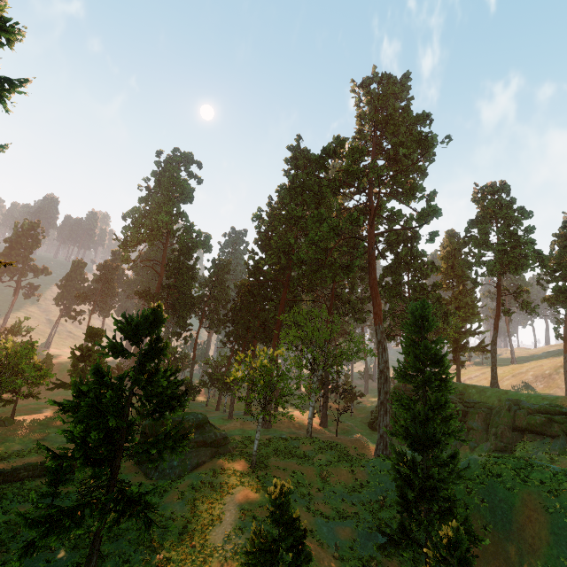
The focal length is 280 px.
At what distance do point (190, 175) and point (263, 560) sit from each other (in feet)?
236

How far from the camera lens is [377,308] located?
33.0m

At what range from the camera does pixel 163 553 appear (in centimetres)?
1633

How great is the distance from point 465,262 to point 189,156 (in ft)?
204

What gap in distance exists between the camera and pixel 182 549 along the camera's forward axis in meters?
16.6

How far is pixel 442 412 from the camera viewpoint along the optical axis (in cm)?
1770

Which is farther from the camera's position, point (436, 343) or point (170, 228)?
point (170, 228)

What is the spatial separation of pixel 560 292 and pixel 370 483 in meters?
34.3

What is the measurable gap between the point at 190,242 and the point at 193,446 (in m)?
47.5

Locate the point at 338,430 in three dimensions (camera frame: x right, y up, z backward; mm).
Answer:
(8105, -21463, -41500)

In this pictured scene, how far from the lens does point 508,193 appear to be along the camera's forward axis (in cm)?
4356

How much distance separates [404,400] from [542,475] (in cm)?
1010

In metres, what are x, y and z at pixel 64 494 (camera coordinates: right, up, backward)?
(-16.16, -15.57, -20.89)

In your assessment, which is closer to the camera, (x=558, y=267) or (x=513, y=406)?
(x=513, y=406)

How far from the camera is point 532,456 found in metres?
25.5

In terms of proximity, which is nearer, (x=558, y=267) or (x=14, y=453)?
(x=14, y=453)

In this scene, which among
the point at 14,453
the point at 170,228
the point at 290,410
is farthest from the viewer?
the point at 170,228

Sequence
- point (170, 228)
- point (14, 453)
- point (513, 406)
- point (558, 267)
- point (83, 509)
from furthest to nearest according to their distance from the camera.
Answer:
point (170, 228) → point (558, 267) → point (513, 406) → point (14, 453) → point (83, 509)

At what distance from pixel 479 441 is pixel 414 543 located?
901 inches

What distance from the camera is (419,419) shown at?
17797 mm

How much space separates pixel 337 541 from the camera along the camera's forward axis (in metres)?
16.9

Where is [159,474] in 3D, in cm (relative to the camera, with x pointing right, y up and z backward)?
(-1054, -1617, -2402)

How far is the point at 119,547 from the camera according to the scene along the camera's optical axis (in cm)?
1647
